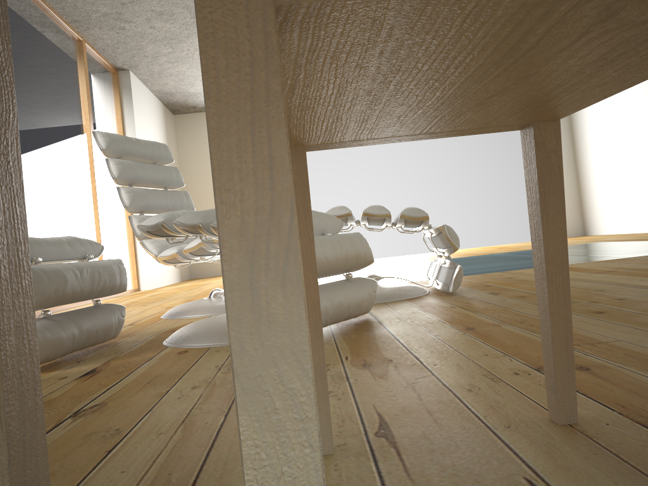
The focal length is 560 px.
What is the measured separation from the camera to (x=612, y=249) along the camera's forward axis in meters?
4.39

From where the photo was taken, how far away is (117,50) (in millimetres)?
5652

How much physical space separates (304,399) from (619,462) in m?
0.49

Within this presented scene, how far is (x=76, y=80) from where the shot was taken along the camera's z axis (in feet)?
16.5

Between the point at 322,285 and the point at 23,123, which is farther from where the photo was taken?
the point at 23,123

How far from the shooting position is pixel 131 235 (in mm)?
6134

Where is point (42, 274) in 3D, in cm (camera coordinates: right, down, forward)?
(-79, 14, 157)

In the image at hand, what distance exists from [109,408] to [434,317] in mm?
1042

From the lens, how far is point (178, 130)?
833 cm

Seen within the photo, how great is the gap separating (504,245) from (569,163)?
181 centimetres

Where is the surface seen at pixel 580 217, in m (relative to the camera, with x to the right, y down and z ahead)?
(3.88, -0.13, 8.49)

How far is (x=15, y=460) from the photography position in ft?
1.32

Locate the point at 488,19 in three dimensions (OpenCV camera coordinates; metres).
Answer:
(0.10, -0.12, 0.34)

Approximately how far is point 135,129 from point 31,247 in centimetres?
483

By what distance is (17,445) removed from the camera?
41 centimetres

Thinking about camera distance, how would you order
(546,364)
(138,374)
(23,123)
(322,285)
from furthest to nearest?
1. (23,123)
2. (322,285)
3. (138,374)
4. (546,364)

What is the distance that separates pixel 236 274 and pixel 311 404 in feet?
0.24

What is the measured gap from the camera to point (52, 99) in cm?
448

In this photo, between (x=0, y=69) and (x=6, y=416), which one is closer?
(x=6, y=416)

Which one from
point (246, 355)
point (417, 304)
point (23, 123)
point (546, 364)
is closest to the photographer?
point (246, 355)

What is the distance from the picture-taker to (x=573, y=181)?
850 centimetres

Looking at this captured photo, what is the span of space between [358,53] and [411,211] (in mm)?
2040

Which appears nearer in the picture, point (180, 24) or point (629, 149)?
point (180, 24)
